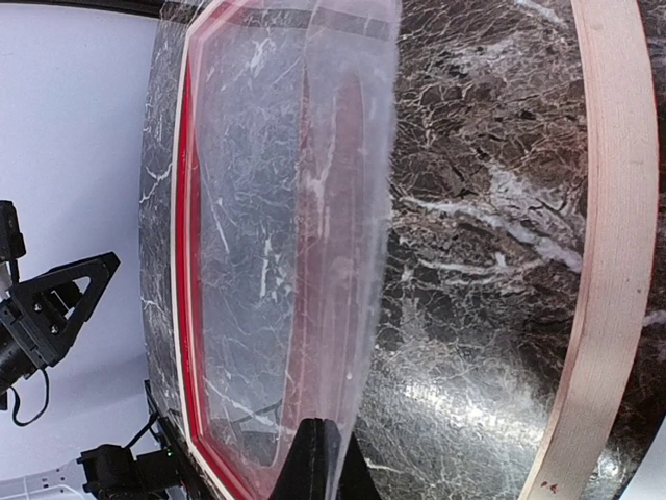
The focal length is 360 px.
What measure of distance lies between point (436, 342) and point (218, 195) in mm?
205

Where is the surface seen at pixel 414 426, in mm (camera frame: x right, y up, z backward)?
(38, -73, -134)

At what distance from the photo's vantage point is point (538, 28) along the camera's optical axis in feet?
0.279

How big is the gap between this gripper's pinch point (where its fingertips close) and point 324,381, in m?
0.088

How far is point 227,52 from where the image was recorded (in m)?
0.248

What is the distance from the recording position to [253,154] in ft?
0.732

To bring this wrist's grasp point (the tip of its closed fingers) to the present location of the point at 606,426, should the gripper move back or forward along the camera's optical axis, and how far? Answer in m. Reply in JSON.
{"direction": "back", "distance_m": 0.021}

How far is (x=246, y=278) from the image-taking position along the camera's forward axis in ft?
0.782

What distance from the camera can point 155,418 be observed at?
1.699 feet

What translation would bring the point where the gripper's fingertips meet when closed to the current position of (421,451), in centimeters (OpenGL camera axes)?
(4.1, -3.3, -3.7)

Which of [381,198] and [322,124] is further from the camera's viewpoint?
[322,124]

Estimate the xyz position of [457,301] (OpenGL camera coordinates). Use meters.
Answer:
(0.047, -0.018, -0.118)

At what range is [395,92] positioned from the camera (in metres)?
0.134

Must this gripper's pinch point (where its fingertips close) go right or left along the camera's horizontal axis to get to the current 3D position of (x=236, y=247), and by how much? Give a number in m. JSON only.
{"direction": "left", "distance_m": 0.062}

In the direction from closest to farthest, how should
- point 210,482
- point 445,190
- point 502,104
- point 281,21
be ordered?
1. point 502,104
2. point 445,190
3. point 281,21
4. point 210,482

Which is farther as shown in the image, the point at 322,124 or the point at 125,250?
the point at 125,250

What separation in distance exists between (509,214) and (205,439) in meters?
0.363

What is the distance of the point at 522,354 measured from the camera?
0.099 metres

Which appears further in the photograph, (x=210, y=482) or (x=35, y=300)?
(x=210, y=482)

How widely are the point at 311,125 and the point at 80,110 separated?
537mm

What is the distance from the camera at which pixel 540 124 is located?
9.1cm

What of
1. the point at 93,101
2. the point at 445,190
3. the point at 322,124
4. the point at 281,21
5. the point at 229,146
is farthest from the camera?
the point at 93,101

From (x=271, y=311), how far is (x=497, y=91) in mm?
171

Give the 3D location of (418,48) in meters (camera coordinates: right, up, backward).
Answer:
(0.038, 0.080, -0.122)

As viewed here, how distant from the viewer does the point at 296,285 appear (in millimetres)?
193

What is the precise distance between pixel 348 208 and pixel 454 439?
0.353 ft

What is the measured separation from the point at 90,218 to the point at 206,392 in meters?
0.398
